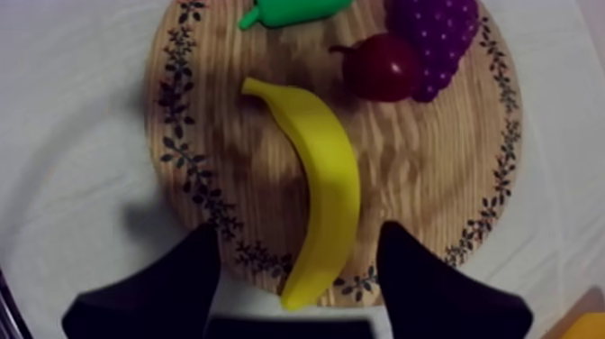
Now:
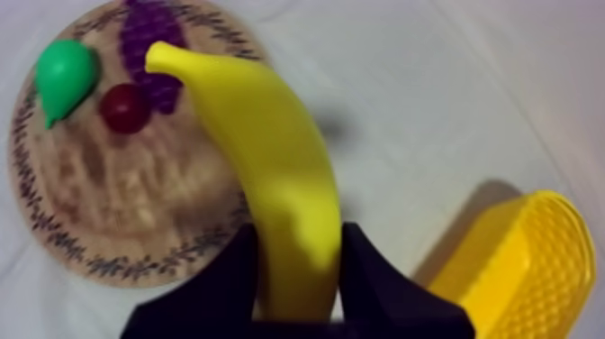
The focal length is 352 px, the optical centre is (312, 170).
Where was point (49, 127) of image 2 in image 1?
[246, 27]
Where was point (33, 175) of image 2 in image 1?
[187, 81]
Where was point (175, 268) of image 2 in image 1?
[357, 293]
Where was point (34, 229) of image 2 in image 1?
[155, 162]
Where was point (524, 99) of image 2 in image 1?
out of view
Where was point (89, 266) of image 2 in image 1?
[232, 253]
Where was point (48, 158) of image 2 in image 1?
[223, 68]
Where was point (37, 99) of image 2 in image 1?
out of view
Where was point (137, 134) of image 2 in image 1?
[372, 105]
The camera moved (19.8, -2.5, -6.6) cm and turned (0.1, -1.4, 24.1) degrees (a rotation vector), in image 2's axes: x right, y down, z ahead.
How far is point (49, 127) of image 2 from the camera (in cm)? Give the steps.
Same point in image 1: (246, 27)
Lens distortion: too large to triangulate
Depth by eye: about 29.0 cm
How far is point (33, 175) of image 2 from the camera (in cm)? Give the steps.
Same point in image 1: (187, 81)
Lens distortion: too large to triangulate
Depth by eye: about 27.9 cm
